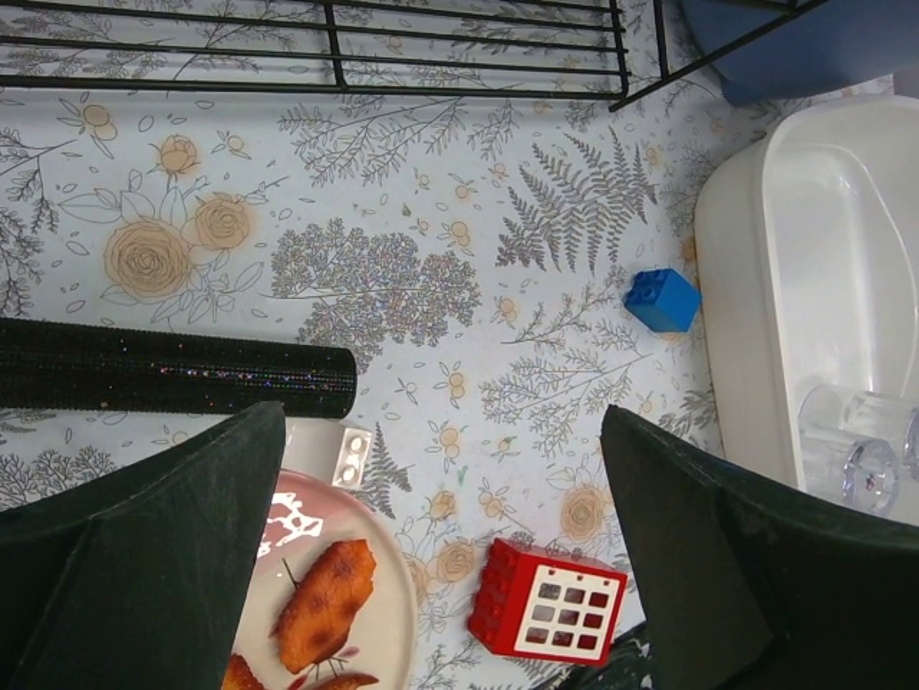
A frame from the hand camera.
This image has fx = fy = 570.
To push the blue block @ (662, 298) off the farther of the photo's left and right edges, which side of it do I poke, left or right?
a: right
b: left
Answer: a
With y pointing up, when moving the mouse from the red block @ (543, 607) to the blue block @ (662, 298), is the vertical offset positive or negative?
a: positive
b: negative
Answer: a
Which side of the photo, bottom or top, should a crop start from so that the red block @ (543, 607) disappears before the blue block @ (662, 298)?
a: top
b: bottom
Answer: b
